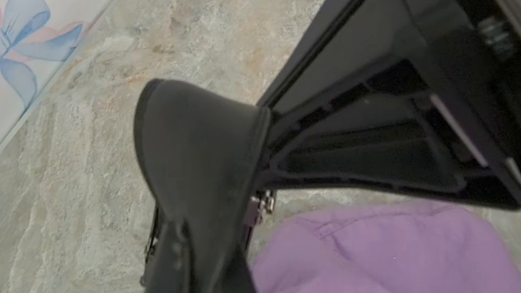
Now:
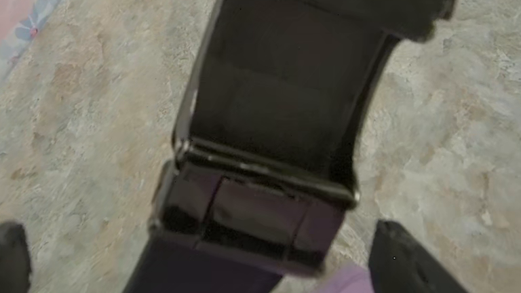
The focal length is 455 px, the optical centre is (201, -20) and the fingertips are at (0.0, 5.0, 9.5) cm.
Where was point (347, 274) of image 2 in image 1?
[441, 201]
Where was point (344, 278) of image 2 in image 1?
[439, 206]
